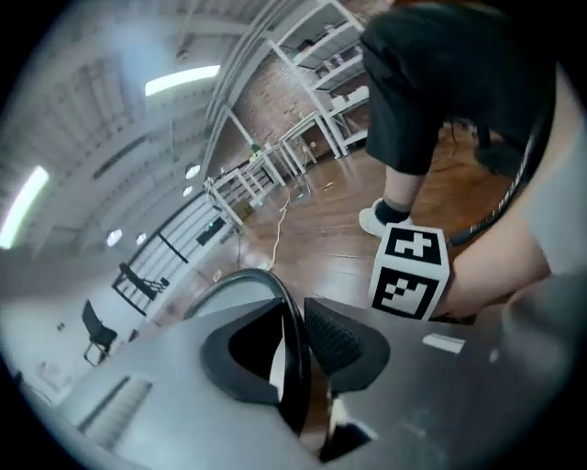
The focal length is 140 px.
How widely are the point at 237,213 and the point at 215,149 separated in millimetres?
3560

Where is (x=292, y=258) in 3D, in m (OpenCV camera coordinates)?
(-0.004, 0.136, 0.672)

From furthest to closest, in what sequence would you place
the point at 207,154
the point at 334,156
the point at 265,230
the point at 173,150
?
the point at 207,154
the point at 173,150
the point at 334,156
the point at 265,230

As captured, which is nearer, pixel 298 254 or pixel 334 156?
pixel 298 254

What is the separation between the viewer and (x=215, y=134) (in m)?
3.63

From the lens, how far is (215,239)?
106.22 inches

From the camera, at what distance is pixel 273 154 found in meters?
3.22

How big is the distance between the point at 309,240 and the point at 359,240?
0.26m

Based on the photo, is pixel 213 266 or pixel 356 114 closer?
pixel 213 266

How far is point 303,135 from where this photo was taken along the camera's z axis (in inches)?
97.24

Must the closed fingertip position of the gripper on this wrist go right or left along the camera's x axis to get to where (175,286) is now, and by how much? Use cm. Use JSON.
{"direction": "left", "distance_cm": 229.1}

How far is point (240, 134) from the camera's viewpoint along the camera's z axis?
319.0 cm

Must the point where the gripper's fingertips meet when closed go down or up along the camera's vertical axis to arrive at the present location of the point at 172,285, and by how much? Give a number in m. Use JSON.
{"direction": "down", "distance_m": 1.030}

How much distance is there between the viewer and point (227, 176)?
2.02 metres

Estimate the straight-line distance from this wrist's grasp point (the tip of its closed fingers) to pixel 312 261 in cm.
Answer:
47.5

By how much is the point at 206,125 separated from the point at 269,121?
2.63m

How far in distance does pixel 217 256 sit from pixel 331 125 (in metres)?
2.28

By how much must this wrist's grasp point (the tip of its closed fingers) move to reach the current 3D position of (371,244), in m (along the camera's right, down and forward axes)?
(0.273, -0.005, 0.339)

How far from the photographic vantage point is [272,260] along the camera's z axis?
29.89 inches

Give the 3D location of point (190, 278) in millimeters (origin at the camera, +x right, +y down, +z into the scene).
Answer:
(-1553, 724, 1745)

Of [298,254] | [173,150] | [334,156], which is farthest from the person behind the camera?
[173,150]

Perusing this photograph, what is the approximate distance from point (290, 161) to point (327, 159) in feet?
2.78

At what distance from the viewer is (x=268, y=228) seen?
1237 millimetres

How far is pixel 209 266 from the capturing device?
149.3cm

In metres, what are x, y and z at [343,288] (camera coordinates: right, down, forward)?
(0.156, 0.178, 0.391)

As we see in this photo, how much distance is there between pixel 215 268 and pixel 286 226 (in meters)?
0.89
